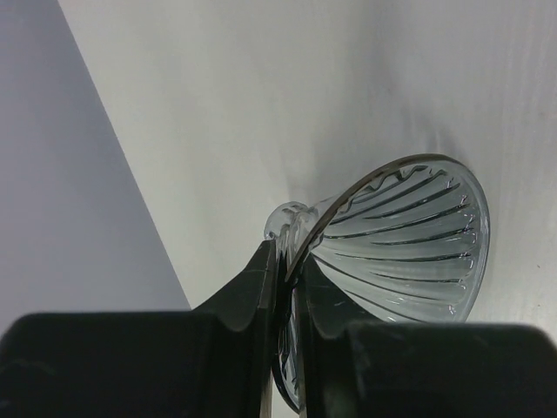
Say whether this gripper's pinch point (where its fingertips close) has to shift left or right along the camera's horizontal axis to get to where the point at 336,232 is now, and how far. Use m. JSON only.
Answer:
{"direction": "right", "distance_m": 0.027}

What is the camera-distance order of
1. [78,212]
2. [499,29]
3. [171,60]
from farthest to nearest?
[78,212], [171,60], [499,29]

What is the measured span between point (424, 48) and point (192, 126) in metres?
0.152

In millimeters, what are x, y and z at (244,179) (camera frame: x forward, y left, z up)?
(225, 26, 20)

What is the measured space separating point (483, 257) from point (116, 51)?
0.859 ft

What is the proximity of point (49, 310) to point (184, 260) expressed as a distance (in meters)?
0.141

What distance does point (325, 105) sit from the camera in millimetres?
167

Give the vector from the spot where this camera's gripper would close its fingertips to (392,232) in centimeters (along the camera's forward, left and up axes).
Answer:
(1.5, -5.2, 0.8)

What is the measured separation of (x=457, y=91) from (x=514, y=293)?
98 millimetres

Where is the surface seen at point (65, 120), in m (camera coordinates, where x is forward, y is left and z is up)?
(0.323, 0.208, 0.085)

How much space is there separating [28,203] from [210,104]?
218mm

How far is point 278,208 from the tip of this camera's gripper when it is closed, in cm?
7.2

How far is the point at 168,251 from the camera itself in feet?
1.127

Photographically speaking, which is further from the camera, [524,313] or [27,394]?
[524,313]

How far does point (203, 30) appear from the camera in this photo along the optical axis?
7.32 inches

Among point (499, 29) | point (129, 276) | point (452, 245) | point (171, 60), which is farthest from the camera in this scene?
point (129, 276)

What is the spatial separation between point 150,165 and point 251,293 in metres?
0.227

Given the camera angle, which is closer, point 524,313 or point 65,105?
point 524,313

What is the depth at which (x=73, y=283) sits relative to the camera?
34.4 centimetres

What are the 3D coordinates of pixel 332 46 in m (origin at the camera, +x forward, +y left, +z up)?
(0.151, -0.022, 0.073)

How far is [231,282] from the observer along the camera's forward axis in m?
0.100

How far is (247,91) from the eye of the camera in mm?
189

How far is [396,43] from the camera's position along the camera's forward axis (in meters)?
0.135

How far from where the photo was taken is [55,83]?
0.312 metres

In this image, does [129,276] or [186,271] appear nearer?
[186,271]

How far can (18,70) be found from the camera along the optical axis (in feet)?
0.953

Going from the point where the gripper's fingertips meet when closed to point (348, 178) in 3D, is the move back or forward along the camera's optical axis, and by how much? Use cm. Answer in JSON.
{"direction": "forward", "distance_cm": 3.0}
